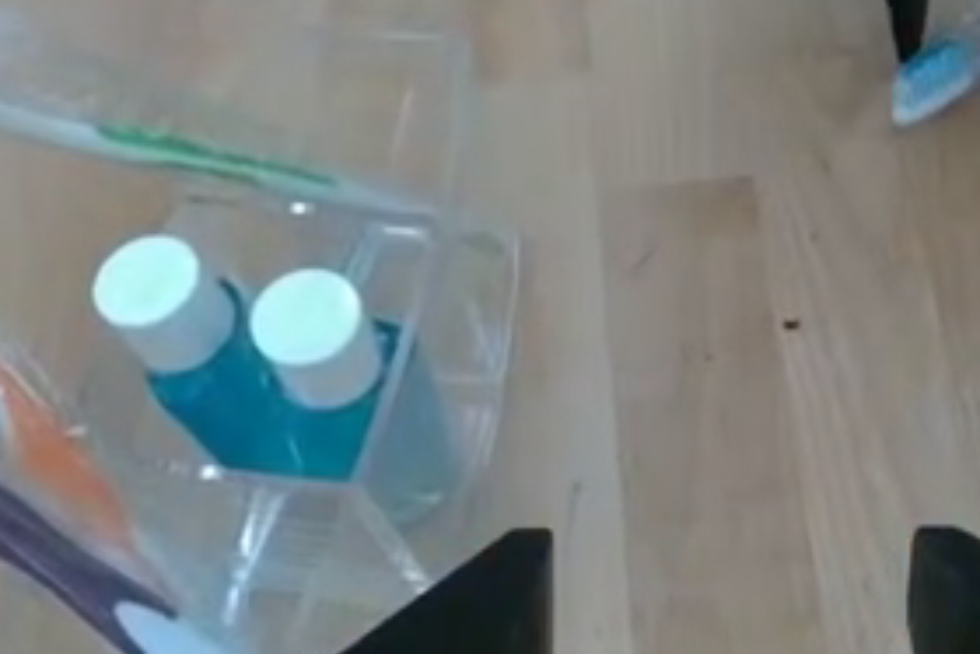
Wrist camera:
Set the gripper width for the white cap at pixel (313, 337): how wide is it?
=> approx. 2.0 cm
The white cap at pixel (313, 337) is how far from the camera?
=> approx. 22.1 cm
